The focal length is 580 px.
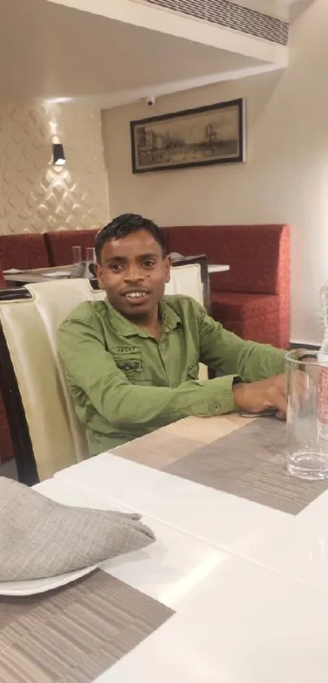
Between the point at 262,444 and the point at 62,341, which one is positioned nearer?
the point at 262,444

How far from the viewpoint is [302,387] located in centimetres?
85

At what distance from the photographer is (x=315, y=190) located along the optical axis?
4398 millimetres

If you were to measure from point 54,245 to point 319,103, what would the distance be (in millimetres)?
2552

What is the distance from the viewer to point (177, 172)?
5270 mm

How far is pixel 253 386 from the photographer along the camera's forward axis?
105cm

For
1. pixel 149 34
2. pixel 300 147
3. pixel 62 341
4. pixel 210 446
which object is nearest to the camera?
pixel 210 446

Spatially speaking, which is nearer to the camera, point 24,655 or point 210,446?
point 24,655

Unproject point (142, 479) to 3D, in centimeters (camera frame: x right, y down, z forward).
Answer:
(-3, 18, 78)

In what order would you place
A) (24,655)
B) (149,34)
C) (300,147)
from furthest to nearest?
(300,147)
(149,34)
(24,655)

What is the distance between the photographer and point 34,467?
1.19 meters

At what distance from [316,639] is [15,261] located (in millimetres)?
4925

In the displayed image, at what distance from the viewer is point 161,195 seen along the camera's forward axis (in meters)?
5.46

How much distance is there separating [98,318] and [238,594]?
0.81m

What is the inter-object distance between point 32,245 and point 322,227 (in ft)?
8.23

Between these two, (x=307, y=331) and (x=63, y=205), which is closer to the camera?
(x=307, y=331)

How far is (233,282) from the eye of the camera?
472cm

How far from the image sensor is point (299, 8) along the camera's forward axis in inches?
167

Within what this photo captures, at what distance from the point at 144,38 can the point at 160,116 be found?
1563 mm

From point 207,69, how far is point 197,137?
2.09 ft

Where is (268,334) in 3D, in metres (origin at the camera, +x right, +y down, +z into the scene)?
(0.80, -0.06, 4.43)

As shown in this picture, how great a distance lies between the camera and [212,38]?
12.6 ft

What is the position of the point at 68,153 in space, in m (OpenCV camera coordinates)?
(-0.92, -1.82, 5.61)
